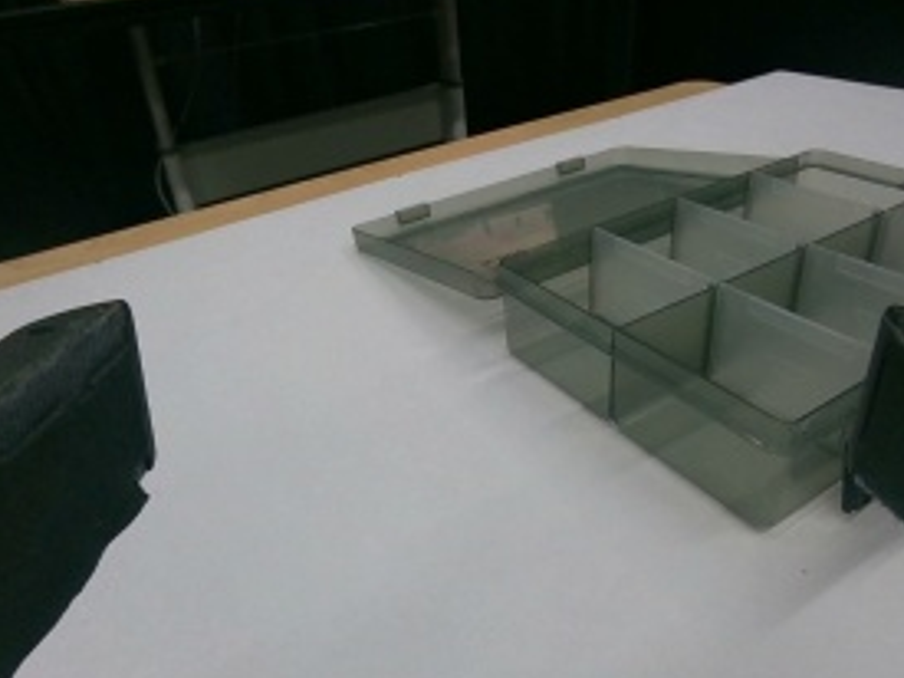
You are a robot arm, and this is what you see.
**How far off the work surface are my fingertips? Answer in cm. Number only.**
10.6

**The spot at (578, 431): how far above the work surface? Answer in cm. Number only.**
0.0

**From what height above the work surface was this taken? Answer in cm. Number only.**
15.9

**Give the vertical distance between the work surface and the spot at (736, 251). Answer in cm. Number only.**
3.1

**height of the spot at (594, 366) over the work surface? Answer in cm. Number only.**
1.9

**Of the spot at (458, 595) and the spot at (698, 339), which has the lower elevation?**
spot at (458, 595)

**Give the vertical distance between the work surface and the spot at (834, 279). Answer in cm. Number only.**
3.5

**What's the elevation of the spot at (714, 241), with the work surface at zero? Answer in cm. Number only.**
3.3

